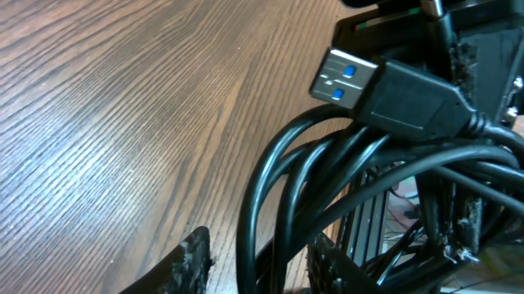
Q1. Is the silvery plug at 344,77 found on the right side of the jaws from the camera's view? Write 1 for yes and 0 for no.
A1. 1

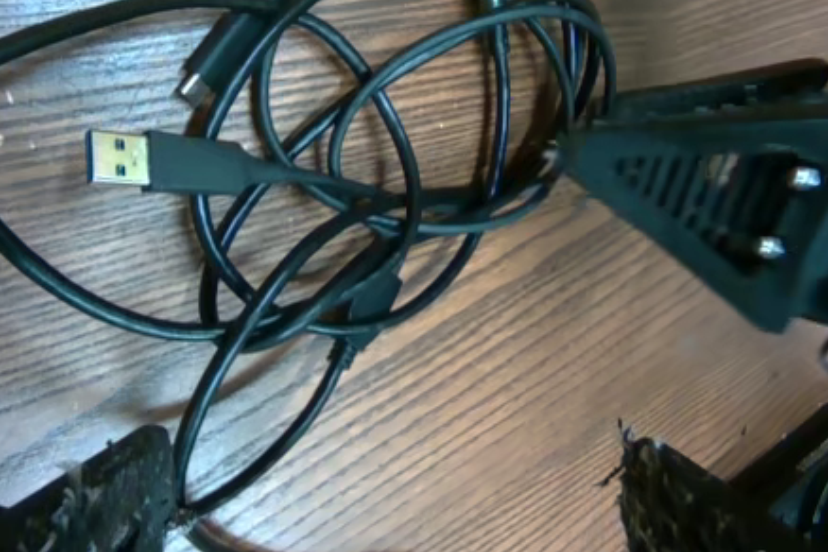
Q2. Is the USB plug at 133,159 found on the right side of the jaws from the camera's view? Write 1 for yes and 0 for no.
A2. 0

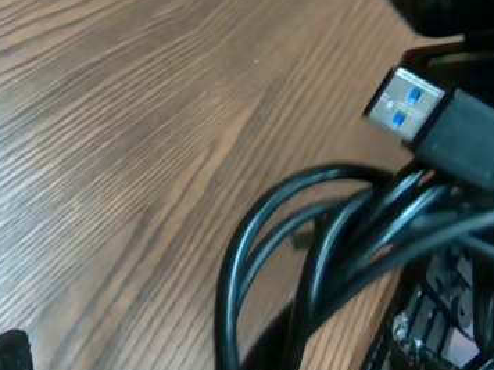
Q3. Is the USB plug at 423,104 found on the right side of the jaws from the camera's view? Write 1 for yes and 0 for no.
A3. 1

